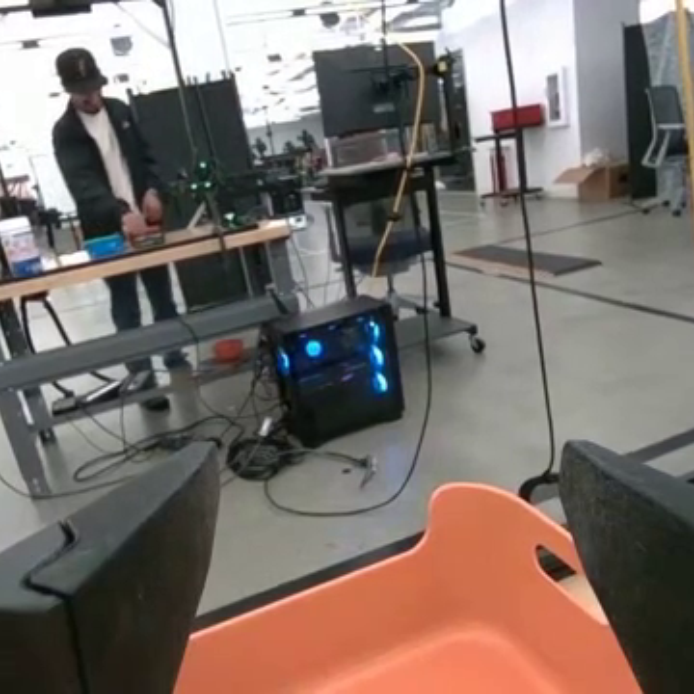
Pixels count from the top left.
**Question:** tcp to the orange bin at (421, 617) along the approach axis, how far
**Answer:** That'd be 159 millimeters.

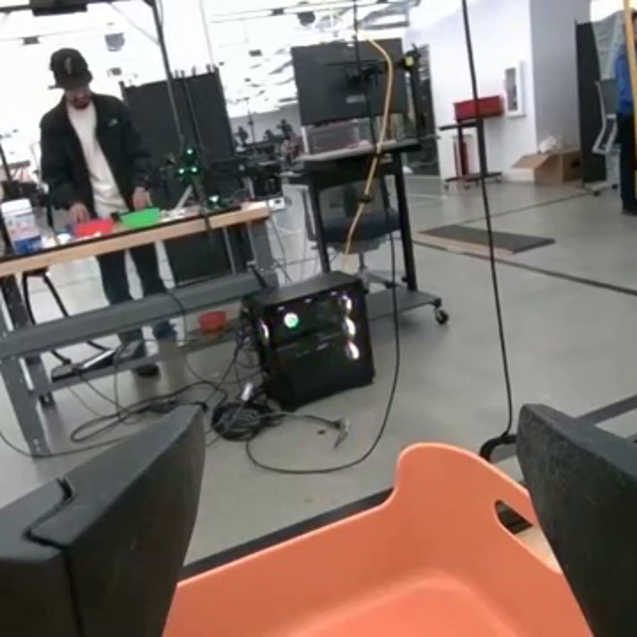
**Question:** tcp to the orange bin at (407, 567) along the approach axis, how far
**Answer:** That'd be 153 millimeters.

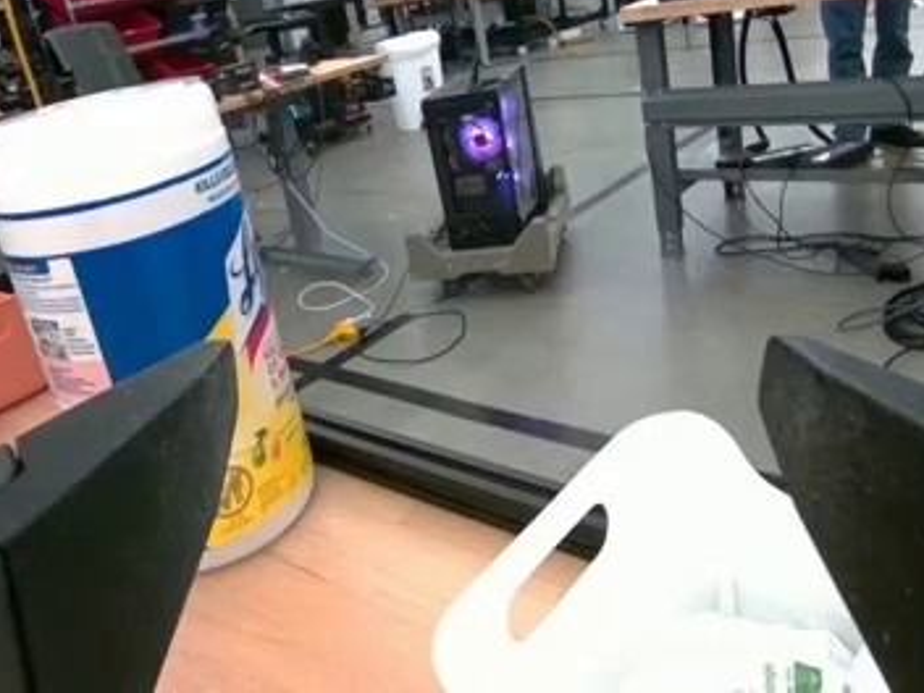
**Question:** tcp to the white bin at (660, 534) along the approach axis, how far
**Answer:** That'd be 150 millimeters.

